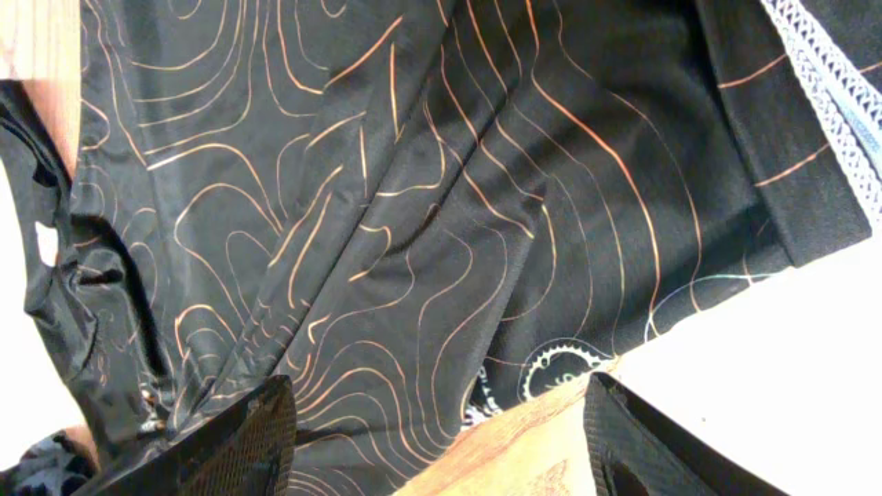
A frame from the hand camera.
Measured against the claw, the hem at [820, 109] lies right.
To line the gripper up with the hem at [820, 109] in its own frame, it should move 0.084 meters to the right and 0.058 meters up.
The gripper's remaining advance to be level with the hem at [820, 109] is 0.030 meters.
